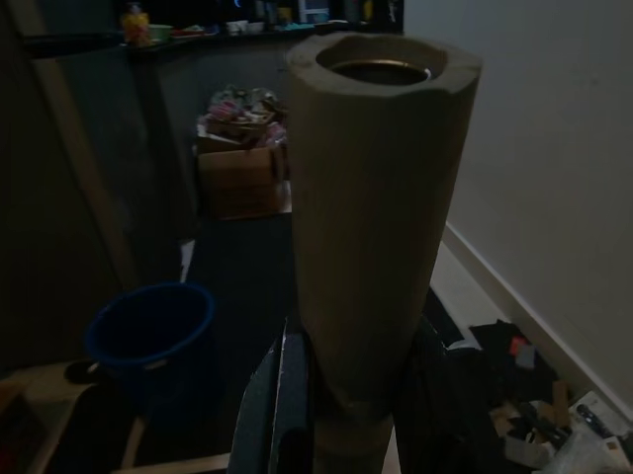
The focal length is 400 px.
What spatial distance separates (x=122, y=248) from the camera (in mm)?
1020

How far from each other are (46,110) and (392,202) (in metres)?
1.016

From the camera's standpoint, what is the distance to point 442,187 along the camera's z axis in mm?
64

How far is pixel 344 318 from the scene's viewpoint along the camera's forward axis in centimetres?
6.8

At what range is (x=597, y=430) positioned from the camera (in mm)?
821

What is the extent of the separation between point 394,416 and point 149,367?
83.8cm

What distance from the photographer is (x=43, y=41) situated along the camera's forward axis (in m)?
0.820

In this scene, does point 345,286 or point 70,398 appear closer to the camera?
point 345,286

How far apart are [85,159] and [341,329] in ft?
3.313

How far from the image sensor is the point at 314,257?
65 millimetres

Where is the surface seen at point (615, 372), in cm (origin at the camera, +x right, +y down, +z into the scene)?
(61.4, 28.9, 82.3)

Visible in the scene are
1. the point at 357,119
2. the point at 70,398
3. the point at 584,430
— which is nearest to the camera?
the point at 357,119

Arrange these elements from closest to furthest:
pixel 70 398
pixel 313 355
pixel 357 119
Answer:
pixel 357 119 → pixel 313 355 → pixel 70 398

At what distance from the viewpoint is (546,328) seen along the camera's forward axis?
1.014m

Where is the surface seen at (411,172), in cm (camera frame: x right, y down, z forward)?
(1.5, -0.9, 6.2)

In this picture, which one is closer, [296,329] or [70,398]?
[296,329]

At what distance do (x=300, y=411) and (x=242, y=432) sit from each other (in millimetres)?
10

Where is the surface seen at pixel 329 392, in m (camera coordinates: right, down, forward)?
(0.003, 0.033, 0.082)

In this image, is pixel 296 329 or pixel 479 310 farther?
pixel 479 310

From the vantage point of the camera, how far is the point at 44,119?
85.9cm

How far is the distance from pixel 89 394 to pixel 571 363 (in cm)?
120.0

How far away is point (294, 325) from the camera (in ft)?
0.277
